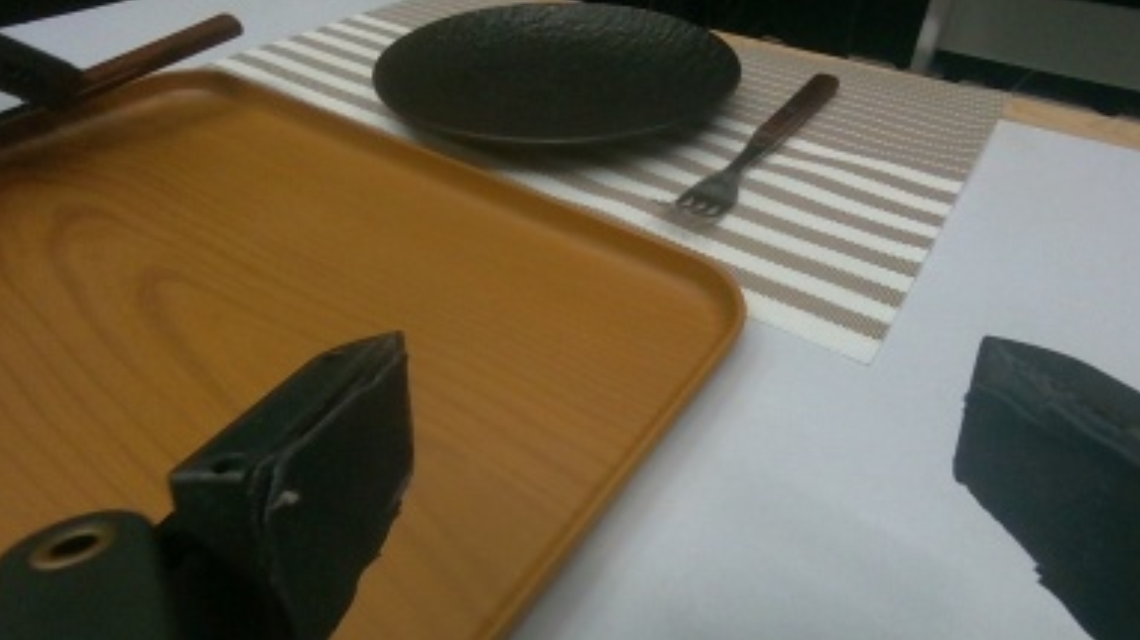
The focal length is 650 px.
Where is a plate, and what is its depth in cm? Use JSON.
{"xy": [558, 66], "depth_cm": 40.3}
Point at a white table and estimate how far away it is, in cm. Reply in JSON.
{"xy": [1034, 227], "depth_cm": 29.7}
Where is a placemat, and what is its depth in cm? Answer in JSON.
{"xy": [864, 186], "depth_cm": 31.9}
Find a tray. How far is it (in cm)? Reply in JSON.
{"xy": [290, 275], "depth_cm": 26.2}
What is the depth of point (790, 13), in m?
1.754
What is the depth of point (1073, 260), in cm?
28.0
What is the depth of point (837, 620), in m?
0.167
